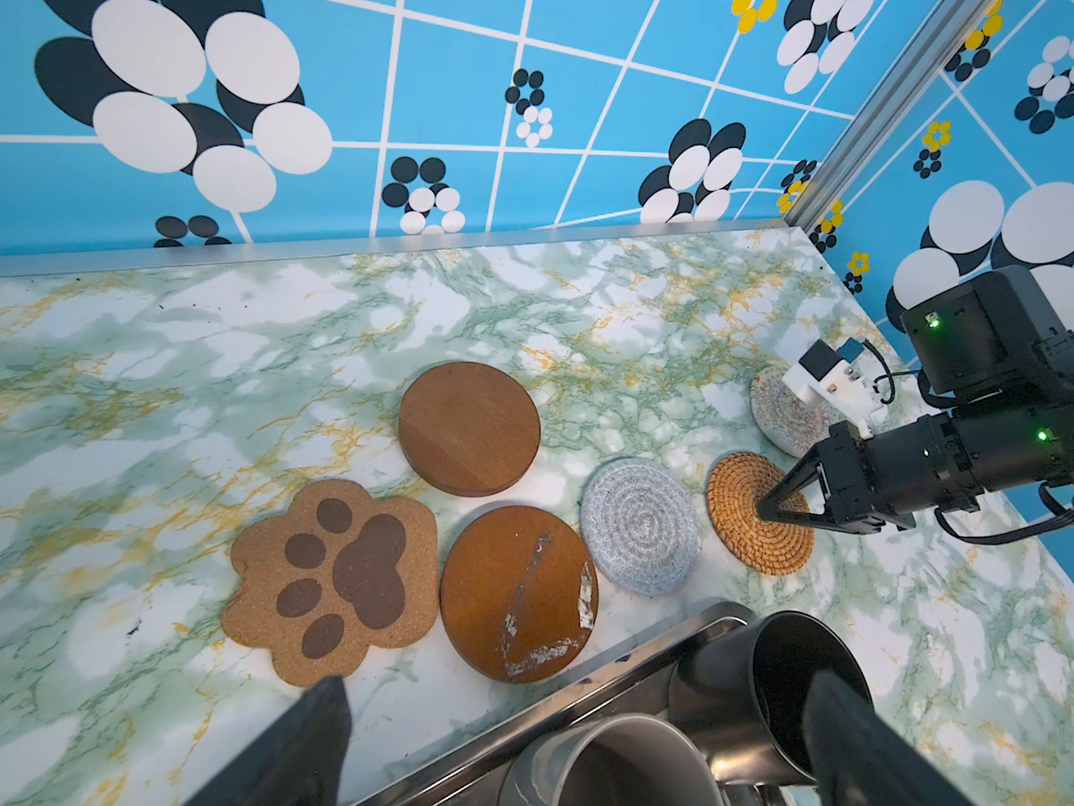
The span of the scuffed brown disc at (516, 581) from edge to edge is 10.7 cm.
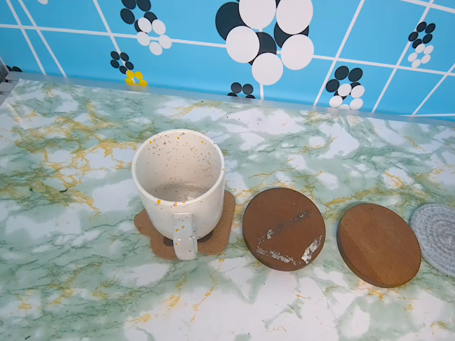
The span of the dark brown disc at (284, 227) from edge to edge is 10.8 cm.
